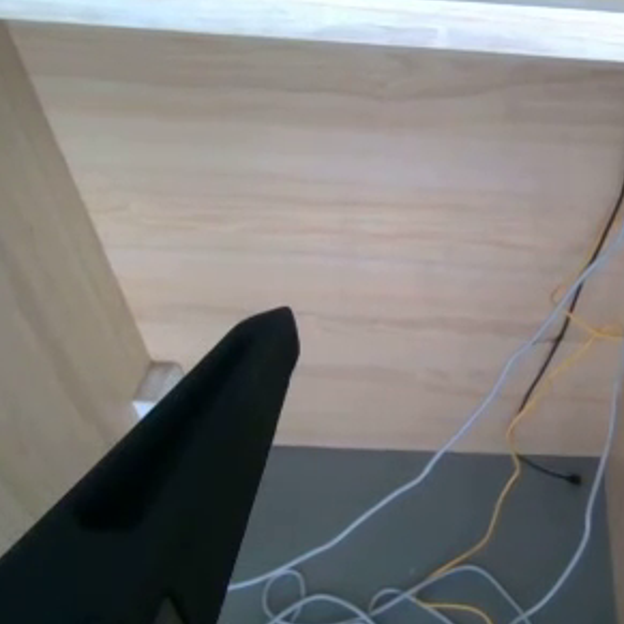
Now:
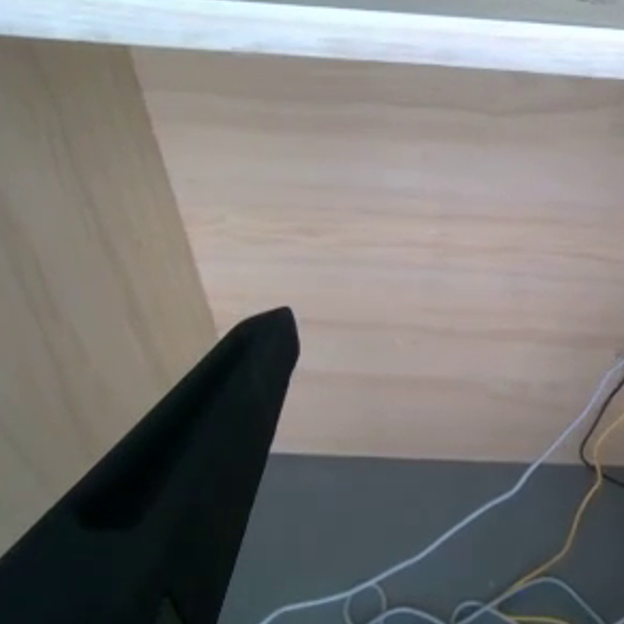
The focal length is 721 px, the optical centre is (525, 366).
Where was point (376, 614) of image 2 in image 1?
[294, 601]
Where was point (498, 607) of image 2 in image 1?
[416, 595]
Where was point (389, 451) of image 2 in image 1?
[320, 440]
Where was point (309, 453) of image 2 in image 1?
hidden
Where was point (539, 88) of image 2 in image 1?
[423, 73]
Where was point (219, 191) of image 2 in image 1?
[119, 178]
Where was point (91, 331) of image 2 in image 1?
out of view
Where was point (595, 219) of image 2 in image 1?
[493, 205]
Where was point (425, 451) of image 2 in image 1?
[356, 440]
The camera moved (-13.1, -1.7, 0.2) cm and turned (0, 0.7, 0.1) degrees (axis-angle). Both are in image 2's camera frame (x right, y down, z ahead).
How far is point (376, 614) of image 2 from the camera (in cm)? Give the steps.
In image 1: (294, 601)
Lens distortion: small
With the camera's turn undone = (294, 601) rotated by (0, -0.7, -0.1) degrees = (285, 602)
Shift in x = 285 - 376 = -91 px
Pixels from centre = 285 - 525 = -240 px
Depth = (focal length * move right - pixels from centre * move ahead) / shift = (721 * (-13.1) - (-240) * 0.2) / (-91) = (-9445.1 - (-48)) / (-91) = -9397.1 / (-91) = 103.3 cm
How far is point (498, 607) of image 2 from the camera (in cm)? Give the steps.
In image 1: (416, 595)
Lens distortion: small
With the camera's turn undone = (416, 595) rotated by (0, -0.7, -0.1) degrees = (407, 596)
Shift in x = 407 - 498 = -91 px
Pixels from centre = 407 - 525 = -118 px
Depth = (focal length * move right - pixels from centre * move ahead) / shift = (721 * (-13.1) - (-118) * 0.2) / (-91) = (-9445.1 - (-23.6)) / (-91) = -9421.5 / (-91) = 103.5 cm
